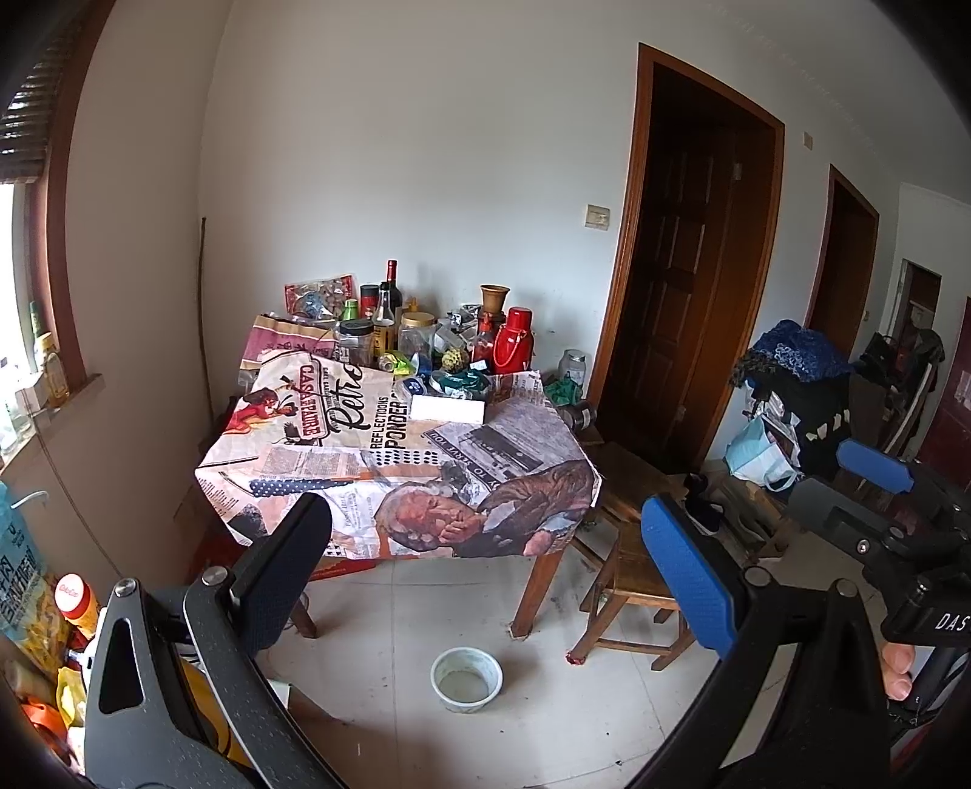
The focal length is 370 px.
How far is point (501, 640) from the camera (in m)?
1.028
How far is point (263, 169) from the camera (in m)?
0.929
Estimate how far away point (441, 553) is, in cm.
70.9
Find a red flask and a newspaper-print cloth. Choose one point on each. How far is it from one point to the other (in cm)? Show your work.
Red flask: pixel (514, 338), depth ~ 98.7 cm
Newspaper-print cloth: pixel (507, 486), depth ~ 65.2 cm
Offset across the image ~ 31.3 cm
Depth offset = 98.7 - 65.2 = 33.5 cm
Distance = sqrt(offset across the image**2 + depth offset**2) = sqrt(31.3**2 + 33.5**2) = 45.8 cm
